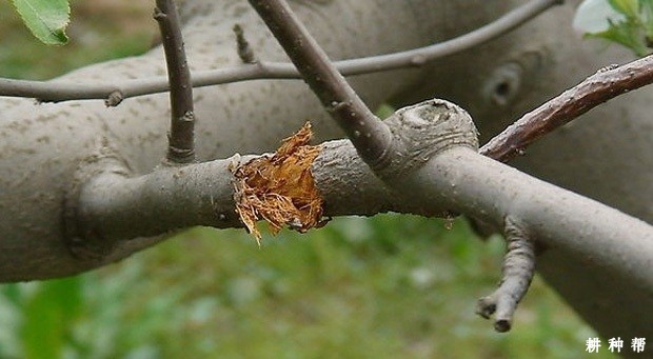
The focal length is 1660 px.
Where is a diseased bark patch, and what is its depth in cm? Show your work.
Pixel: (280, 187)
Edges: (256, 240), (310, 124)
Apparent size = sqrt((310 - 256)**2 + (240 - 124)**2) = 128 px
Real size ~ 5.6 cm
Distance = focal length * real size / apparent size = 1660 * 5.6 / 128 = 72.6 cm
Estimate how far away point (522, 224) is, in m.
0.627
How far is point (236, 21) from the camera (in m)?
1.001
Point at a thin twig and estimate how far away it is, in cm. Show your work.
Pixel: (511, 277)
Edges: (496, 330), (522, 224)
Apparent size = sqrt((522 - 496)**2 + (330 - 224)**2) = 109 px
Real size ~ 4.0 cm
Distance = focal length * real size / apparent size = 1660 * 4.0 / 109 = 60.9 cm
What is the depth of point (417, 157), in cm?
66.4
